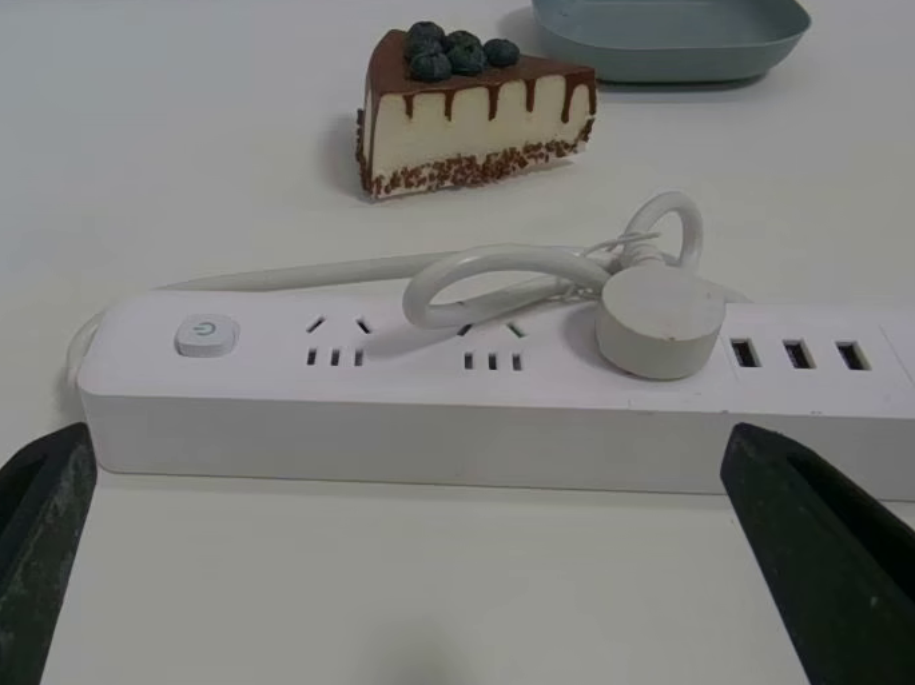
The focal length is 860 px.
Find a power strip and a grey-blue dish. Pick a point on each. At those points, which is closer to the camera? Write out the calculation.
Power strip: pixel (329, 394), depth ~ 22.3 cm
Grey-blue dish: pixel (637, 20), depth ~ 47.2 cm
Comparison: 22.3 < 47.2
Closer to the camera: power strip
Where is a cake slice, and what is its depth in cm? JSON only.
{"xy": [460, 131], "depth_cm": 33.8}
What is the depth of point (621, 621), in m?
0.207
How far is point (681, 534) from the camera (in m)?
0.225
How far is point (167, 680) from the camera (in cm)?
20.1
